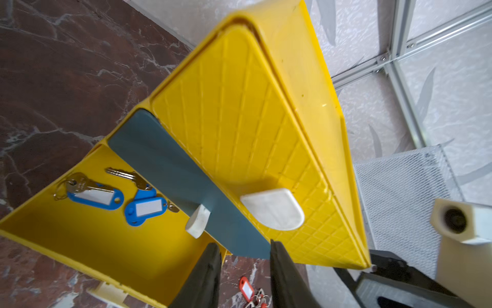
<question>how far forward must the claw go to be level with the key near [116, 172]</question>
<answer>10.9 cm from the fingertips.</answer>
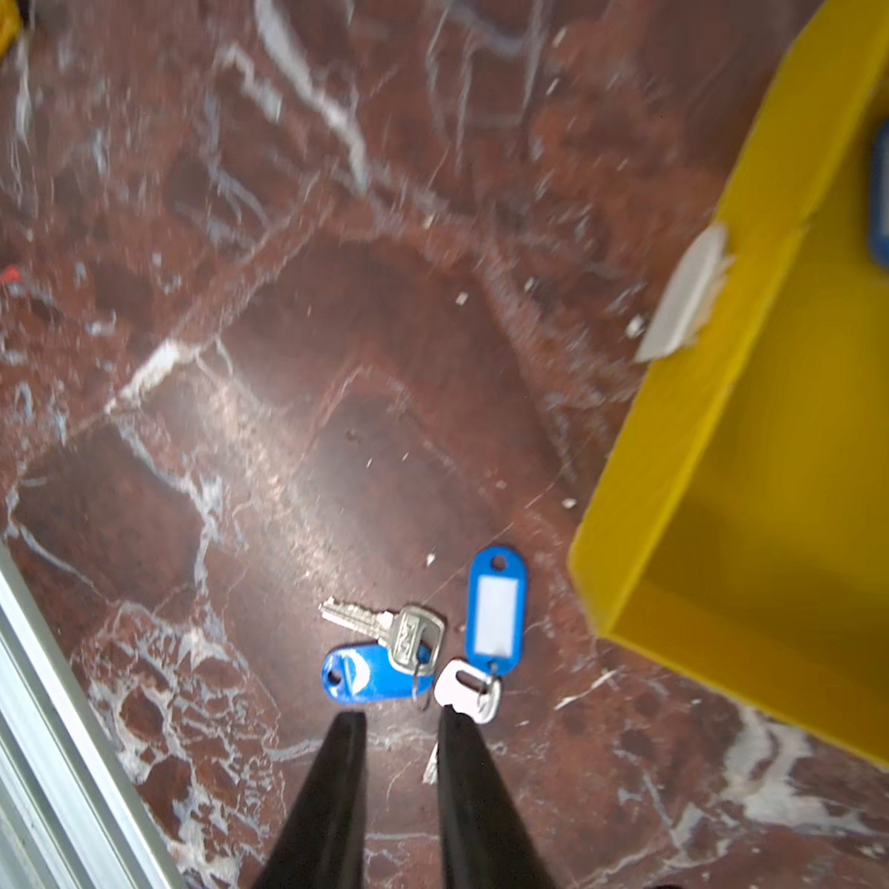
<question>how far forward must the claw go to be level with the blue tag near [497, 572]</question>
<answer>9.6 cm from the fingertips.</answer>
